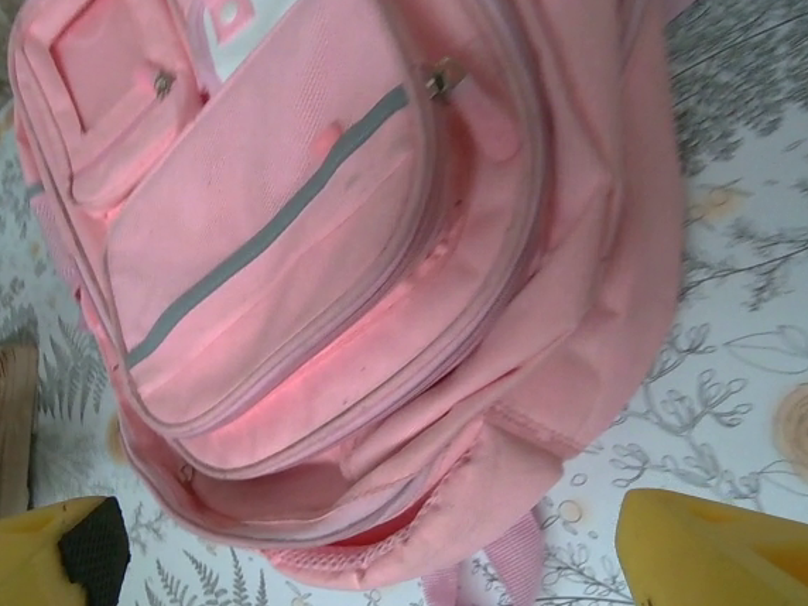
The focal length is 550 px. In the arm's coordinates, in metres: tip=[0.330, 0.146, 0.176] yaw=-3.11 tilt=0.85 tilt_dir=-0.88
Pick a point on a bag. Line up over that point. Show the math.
Bag: at (360, 211)
Going straight down, the gripper lands at: (596, 455)
Error right in the image ≈ -0.050 m
Error up in the image ≈ 0.089 m
Image right, in the arm's axes = (cos(yaw), sin(yaw)) = (cos(-3.11), sin(-3.11)) = (-1.000, -0.032)
Image up, in the arm's axes = (-sin(yaw), cos(yaw)) = (0.032, -1.000)
Move = error right × image right + error up × image up = -0.050 × (-1.000, -0.032) + 0.089 × (0.032, -1.000) = (0.053, -0.087) m
Goal = tip + move = (0.330, 0.146) + (0.053, -0.087) = (0.383, 0.059) m
Length of the move = √(0.053² + (-0.087)²) = 0.102 m
Lined up to begin with (within 0.02 m)? 0.102 ≥ 0.02, so no
